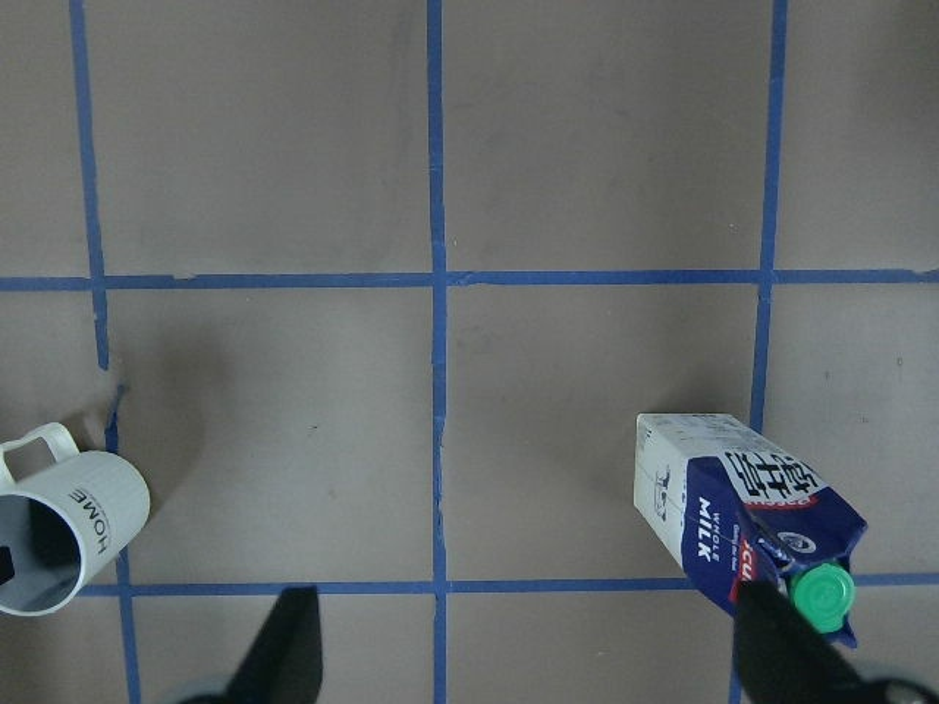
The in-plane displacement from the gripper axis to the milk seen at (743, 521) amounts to 12.5 cm to the right and 4.9 cm down.
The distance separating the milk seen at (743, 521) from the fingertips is 22.8 cm.
